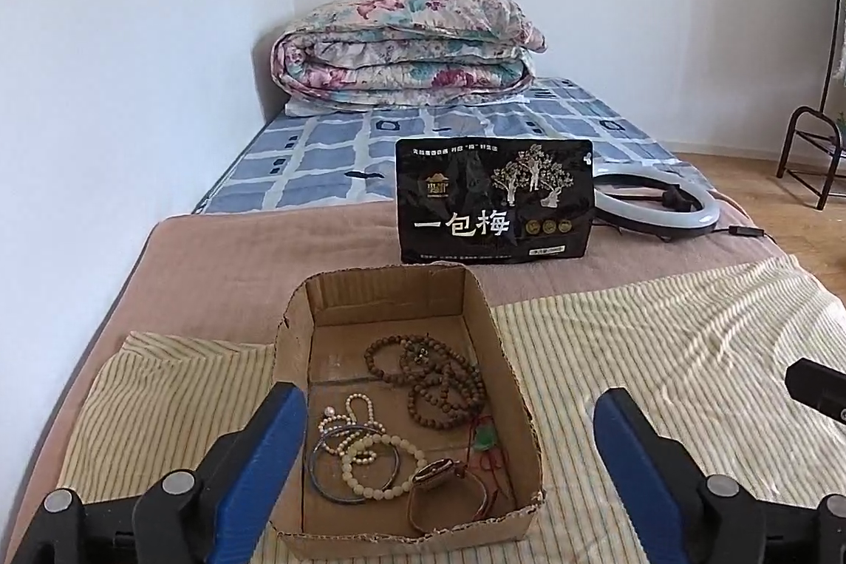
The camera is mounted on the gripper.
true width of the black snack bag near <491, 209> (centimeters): 15
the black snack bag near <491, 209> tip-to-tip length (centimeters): 24
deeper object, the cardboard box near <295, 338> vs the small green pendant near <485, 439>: cardboard box
